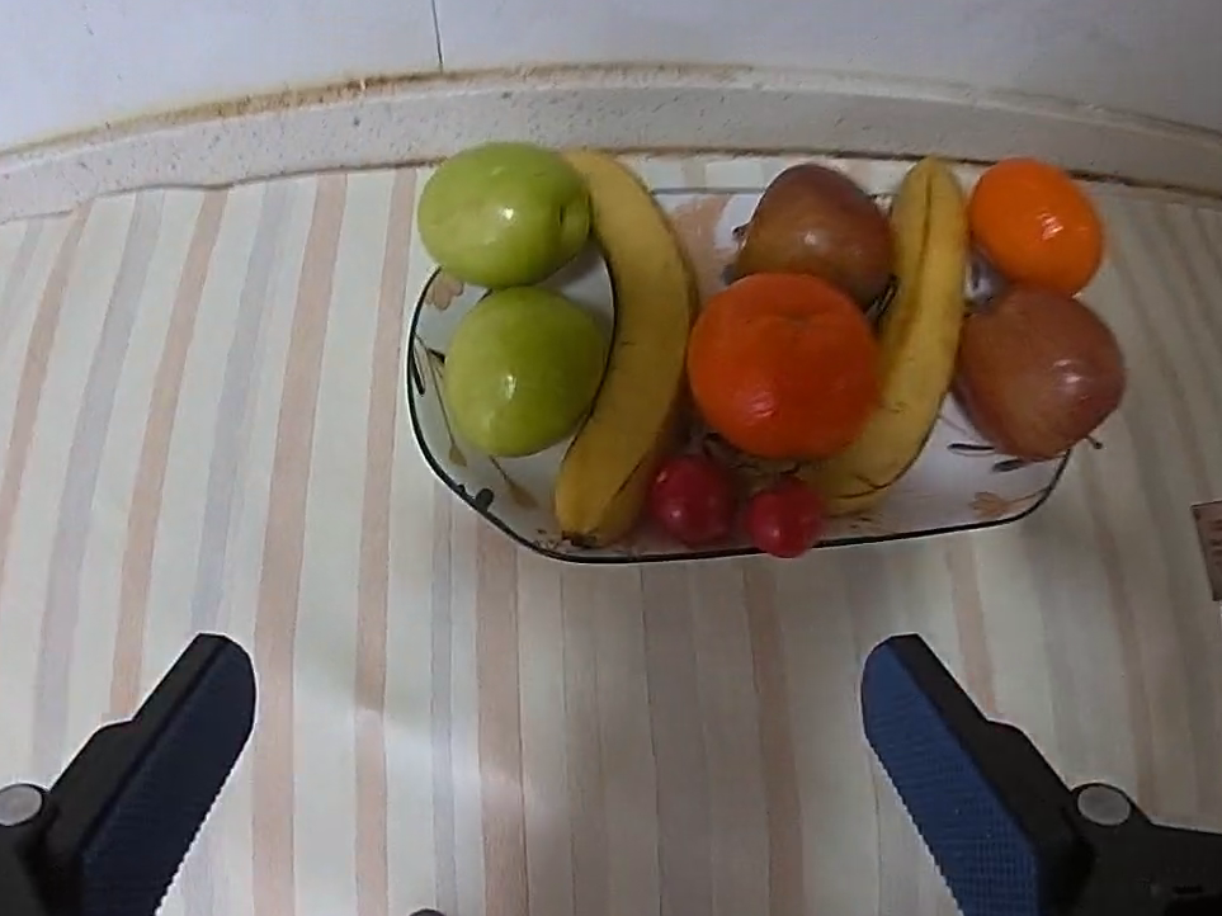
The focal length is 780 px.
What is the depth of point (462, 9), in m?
0.30
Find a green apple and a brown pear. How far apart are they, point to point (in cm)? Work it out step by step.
Green apple: pixel (501, 211), depth ~ 25.4 cm
Brown pear: pixel (812, 222), depth ~ 25.9 cm
Offset across the image ~ 10.9 cm
Depth offset = 25.9 - 25.4 = 0.5 cm
Total distance = sqrt(offset across the image**2 + depth offset**2) = sqrt(10.9**2 + 0.5**2) = 10.9 cm
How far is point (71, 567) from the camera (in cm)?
27.2
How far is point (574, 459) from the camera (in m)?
0.25
